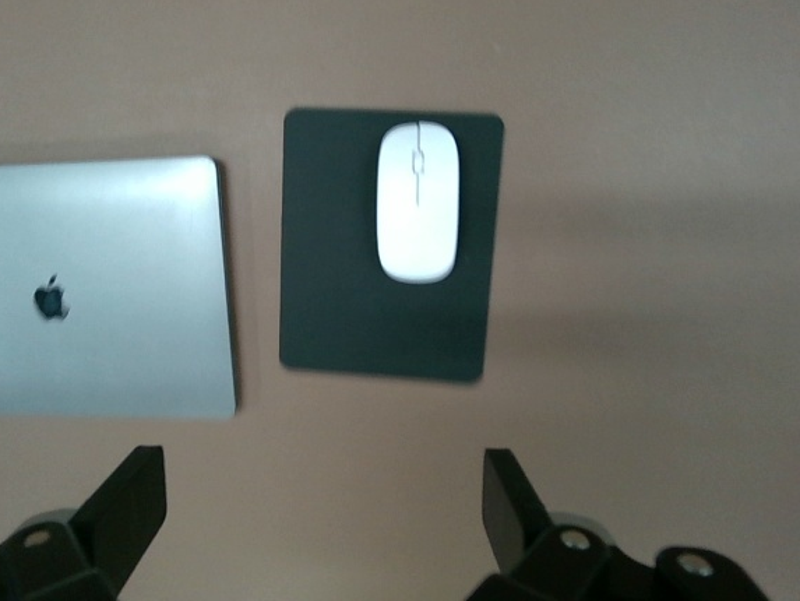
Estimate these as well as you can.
From the hand's current position, the silver laptop @ (66, 283) is to the left.
Relative to the jaws and in their own frame, the white mouse @ (416, 208) is 5 cm right, 9 cm up and 23 cm forward.
In image space, the end effector points at the silver laptop @ (66, 283) after moving up.
The remaining forward travel before the fingers are even with the silver laptop @ (66, 283) is 28 cm.
